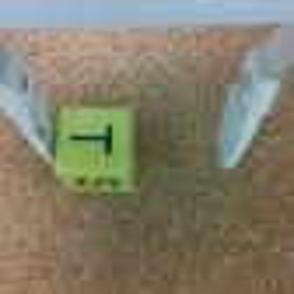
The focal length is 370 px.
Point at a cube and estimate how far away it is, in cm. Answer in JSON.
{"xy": [96, 148], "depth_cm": 17.1}
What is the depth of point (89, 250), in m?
0.19
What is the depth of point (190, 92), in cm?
21.8
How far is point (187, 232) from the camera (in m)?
0.19
